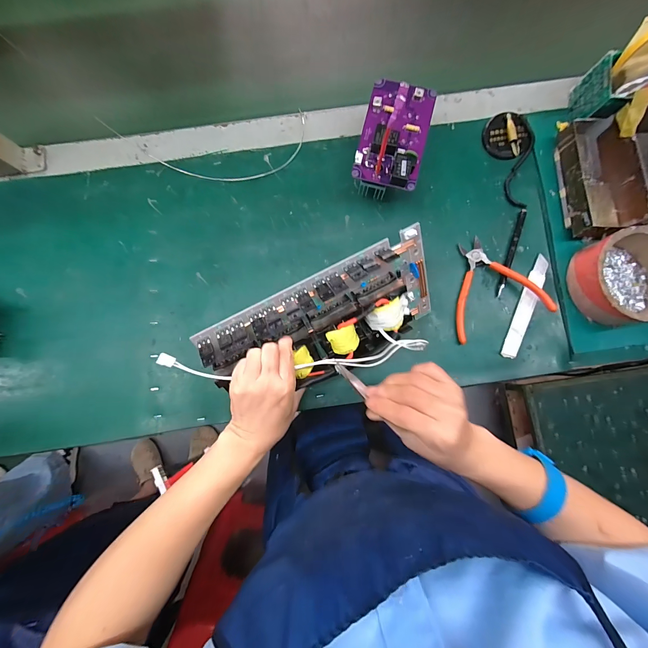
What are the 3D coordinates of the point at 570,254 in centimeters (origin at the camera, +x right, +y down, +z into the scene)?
(36.0, -10.1, 43.8)

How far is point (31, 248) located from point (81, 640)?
47.5cm

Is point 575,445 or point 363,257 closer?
point 363,257

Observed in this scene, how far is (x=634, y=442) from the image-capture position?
944 millimetres

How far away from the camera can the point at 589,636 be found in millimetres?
153

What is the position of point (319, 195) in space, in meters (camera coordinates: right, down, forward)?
(-0.006, -0.191, 0.449)

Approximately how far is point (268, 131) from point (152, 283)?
11.35 inches

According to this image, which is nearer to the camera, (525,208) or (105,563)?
(105,563)

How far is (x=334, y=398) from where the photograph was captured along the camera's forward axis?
421mm

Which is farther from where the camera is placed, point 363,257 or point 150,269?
point 150,269

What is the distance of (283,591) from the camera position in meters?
0.182

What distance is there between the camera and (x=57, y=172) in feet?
1.489

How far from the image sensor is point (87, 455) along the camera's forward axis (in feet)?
3.555

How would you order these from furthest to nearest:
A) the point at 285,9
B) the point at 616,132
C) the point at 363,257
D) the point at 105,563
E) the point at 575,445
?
the point at 575,445
the point at 285,9
the point at 616,132
the point at 363,257
the point at 105,563

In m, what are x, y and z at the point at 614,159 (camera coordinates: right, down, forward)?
(0.400, -0.227, 0.414)

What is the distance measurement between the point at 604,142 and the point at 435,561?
57.7cm

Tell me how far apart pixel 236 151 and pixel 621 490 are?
1375mm

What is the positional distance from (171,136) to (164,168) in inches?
2.24

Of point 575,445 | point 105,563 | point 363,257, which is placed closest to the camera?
point 105,563

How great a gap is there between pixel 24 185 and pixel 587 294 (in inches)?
32.41

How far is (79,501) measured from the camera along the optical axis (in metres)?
1.018

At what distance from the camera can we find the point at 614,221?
41.1 cm

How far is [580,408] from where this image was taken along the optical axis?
959 millimetres
